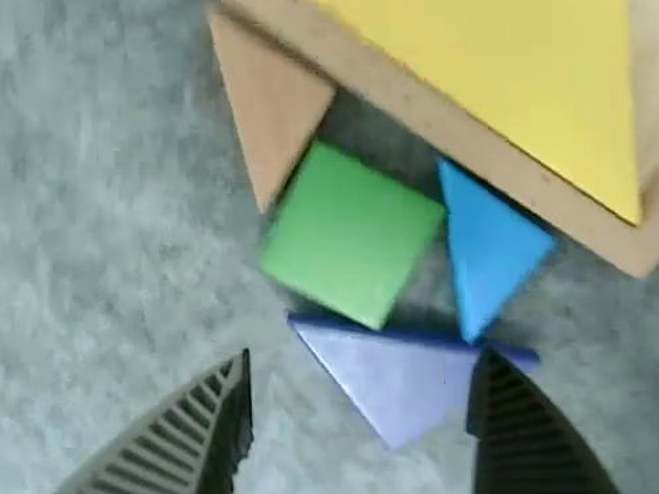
What depth does the camera see the green square at (353, 235) at? [centimetres]

Roughly 14.4 cm from the viewpoint.

What distance separates the purple triangle at (406, 376) from the camera? [centimetres]

Around 15.9 cm.

Tell me the distance from the viewpoint to the point at (615, 237). [centimetres]

Roughly 15.0 cm.

The point at (647, 469) and the point at (589, 478): which of them is farther from the lens?

The point at (647, 469) sits farther back.

distance camera the point at (149, 378)
[centimetres]

17.5 cm or so.

Depth of the point at (269, 97) from the viewer? [centimetres]

13.3 cm.

